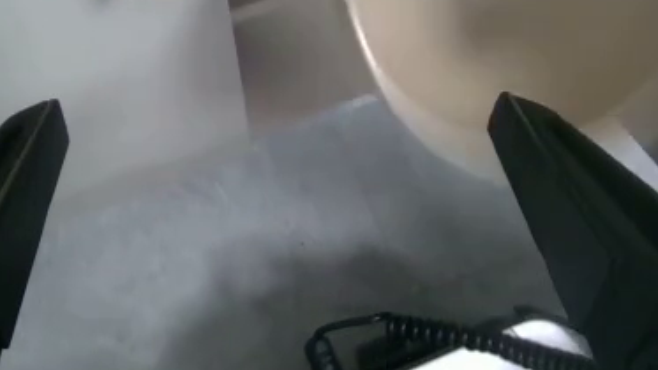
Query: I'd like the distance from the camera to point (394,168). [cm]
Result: Approximately 79.3 cm
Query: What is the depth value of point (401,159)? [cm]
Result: Approximately 79.6 cm
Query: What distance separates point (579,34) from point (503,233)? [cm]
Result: Approximately 56.7 cm
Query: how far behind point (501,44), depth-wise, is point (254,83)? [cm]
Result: Approximately 40.9 cm
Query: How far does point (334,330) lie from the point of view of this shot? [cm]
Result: Approximately 74.9 cm
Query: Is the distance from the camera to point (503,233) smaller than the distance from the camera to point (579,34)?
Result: No
